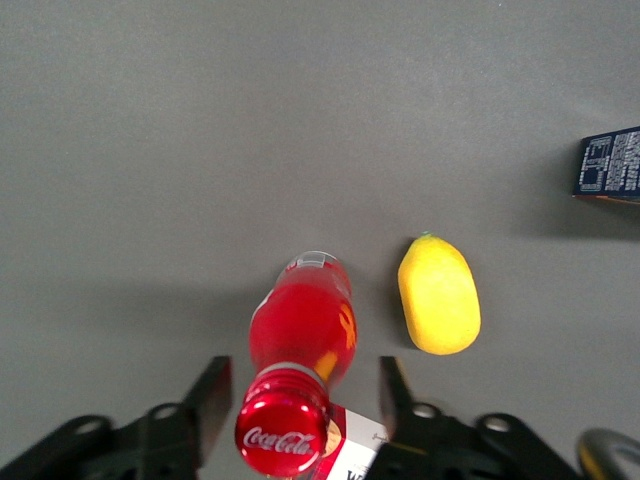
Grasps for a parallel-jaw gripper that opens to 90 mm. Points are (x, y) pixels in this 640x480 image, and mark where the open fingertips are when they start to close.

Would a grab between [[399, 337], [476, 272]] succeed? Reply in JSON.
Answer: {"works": true}

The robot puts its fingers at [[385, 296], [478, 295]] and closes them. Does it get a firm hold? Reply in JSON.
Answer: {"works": true}

